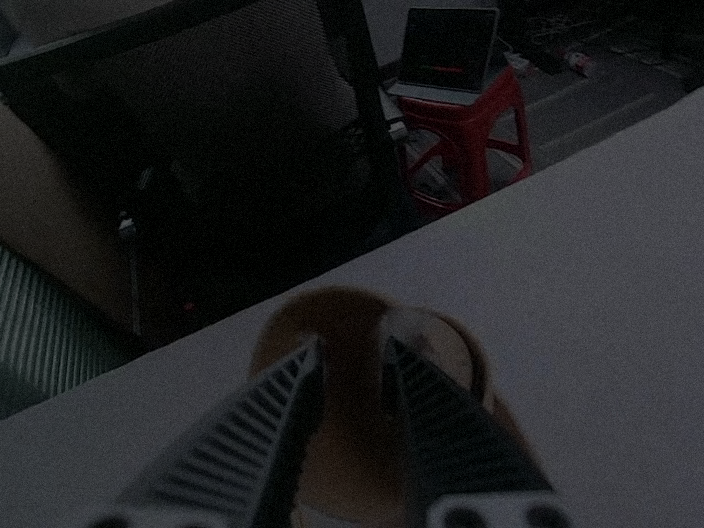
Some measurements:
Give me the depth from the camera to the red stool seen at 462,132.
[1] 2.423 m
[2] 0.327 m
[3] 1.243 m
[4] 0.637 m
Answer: [3] 1.243 m
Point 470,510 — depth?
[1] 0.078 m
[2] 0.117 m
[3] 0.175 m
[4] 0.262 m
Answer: [1] 0.078 m
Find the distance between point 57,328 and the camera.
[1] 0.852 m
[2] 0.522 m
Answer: [1] 0.852 m
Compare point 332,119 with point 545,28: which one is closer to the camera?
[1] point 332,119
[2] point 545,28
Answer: [1] point 332,119
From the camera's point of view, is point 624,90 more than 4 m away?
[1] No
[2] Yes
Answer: [1] No
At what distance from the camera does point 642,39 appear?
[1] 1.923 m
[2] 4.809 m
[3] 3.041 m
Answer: [1] 1.923 m
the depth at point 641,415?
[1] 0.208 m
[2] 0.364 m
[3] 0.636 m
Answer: [2] 0.364 m
